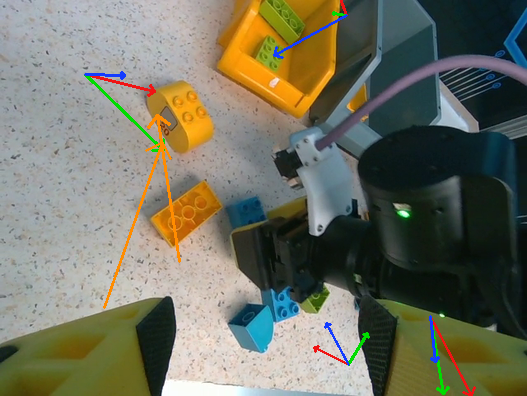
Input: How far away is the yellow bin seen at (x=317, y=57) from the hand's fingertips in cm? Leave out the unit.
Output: 36.9
